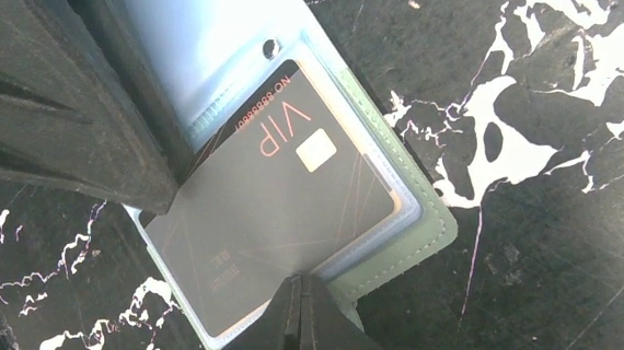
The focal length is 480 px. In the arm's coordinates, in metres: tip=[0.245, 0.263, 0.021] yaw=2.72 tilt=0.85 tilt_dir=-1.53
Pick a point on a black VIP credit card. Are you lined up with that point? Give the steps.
Black VIP credit card: pixel (282, 197)
Going straight down, the gripper lands at: (314, 279)
Gap right in the image ≈ -0.008 m
Gap up in the image ≈ 0.027 m
Image right, in the arm's axes = (cos(yaw), sin(yaw)) = (cos(2.72), sin(2.72)) = (-0.912, 0.409)
Image up, in the arm's axes = (-sin(yaw), cos(yaw)) = (-0.409, -0.912)
Move = gap right × image right + gap up × image up = -0.008 × (-0.912, 0.409) + 0.027 × (-0.409, -0.912) = (-0.004, -0.028) m
Target = tip + move = (0.245, 0.263) + (-0.004, -0.028) = (0.241, 0.235) m
Length of the move = √((-0.004)² + (-0.028)²) = 0.028 m
Lined up (within 0.02 m)? 0.028 ≥ 0.02, so no
